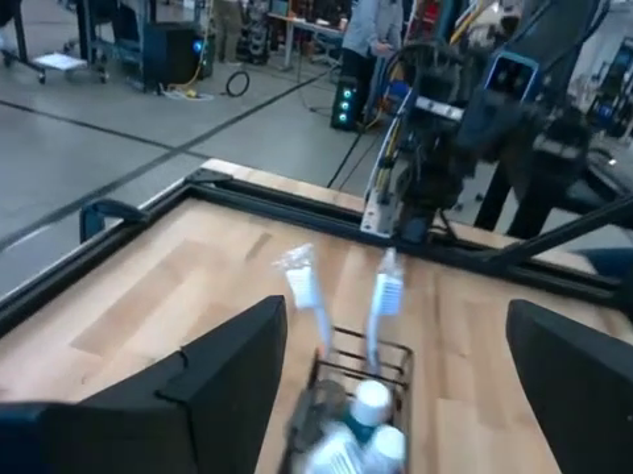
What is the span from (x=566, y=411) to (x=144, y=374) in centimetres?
7.6

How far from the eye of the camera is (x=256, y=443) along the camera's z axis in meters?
0.088

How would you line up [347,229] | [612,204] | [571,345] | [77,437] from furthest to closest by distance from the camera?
[347,229], [612,204], [571,345], [77,437]

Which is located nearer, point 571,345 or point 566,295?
point 571,345

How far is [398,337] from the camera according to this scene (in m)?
0.511

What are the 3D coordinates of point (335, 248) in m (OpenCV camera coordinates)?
(0.032, 0.018, 0.678)

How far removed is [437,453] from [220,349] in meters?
0.378

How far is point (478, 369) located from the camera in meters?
0.477

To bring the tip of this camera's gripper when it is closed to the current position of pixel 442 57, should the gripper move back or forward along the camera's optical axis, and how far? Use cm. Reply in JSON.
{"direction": "forward", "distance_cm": 37.6}

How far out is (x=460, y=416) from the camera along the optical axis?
41.9 centimetres

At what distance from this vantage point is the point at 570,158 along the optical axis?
436mm

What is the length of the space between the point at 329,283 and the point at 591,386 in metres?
0.524

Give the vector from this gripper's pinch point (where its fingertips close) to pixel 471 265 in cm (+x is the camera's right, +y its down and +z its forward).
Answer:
(22.6, 2.5, 55.1)

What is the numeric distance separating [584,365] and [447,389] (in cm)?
41.3

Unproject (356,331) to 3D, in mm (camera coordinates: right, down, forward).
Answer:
(49, 114, 512)

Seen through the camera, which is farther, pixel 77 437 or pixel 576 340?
pixel 576 340

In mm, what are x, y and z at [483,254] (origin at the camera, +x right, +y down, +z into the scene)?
(267, 28, 658)

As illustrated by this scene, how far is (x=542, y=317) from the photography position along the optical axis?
0.088 metres

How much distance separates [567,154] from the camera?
1.432ft

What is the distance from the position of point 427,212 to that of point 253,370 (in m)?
0.581

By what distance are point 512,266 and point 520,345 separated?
0.616 m

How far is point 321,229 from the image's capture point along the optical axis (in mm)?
709

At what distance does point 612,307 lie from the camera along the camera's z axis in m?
0.633

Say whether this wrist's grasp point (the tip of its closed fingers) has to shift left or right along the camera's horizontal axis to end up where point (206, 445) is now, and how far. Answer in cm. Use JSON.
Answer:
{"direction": "left", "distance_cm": 3.8}

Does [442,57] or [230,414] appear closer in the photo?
[230,414]

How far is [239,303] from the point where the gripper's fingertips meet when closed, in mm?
441

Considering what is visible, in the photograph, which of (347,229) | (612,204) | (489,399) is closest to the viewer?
(489,399)
